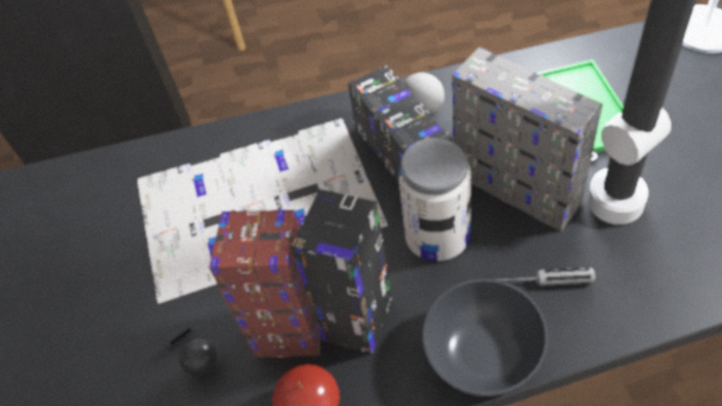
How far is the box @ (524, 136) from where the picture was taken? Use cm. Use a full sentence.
The distance between the camera and the box @ (524, 136) comes out to 82.9 cm.

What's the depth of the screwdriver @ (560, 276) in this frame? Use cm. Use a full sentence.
The camera sees the screwdriver @ (560, 276) at a depth of 85.6 cm.

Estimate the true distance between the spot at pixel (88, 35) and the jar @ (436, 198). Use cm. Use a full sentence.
The distance from the spot at pixel (88, 35) to the jar @ (436, 198) is 135.7 cm.

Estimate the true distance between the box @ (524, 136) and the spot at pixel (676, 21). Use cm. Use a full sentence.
The 3D distance between the box @ (524, 136) and the spot at pixel (676, 21) comes to 23.0 cm.

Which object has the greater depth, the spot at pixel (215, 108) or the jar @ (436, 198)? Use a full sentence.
Between the spot at pixel (215, 108) and the jar @ (436, 198), the greater distance from the camera belongs to the spot at pixel (215, 108).

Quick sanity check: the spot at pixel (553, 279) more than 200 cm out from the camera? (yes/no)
No

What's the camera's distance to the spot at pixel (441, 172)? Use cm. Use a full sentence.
The range from the camera to the spot at pixel (441, 172) is 80.4 cm.

